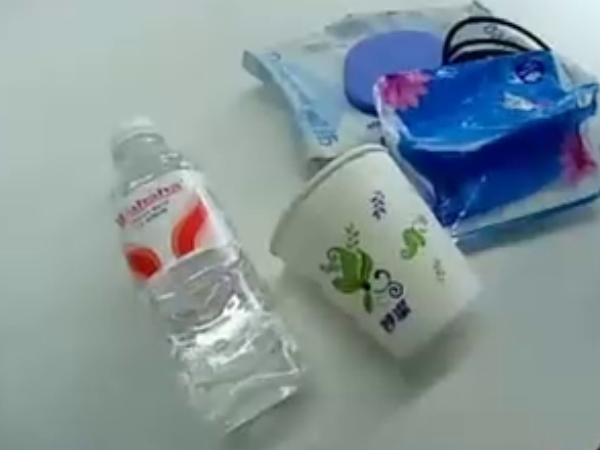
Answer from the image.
1. Is a finger opening of 10 centimeters wide enough for the bottle seen at [234, 352]? Format: JSON
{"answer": true}
2. Taking the bottle seen at [234, 352] as the fixed target, in which direction, right or left, must the cup seen at [357, 232] travel within the frame? Format: JSON
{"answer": "left"}
3. Assuming the cup seen at [357, 232] stays put, should the bottle seen at [234, 352] be carried down or up in the picture to reach it? Format: JSON
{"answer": "up"}
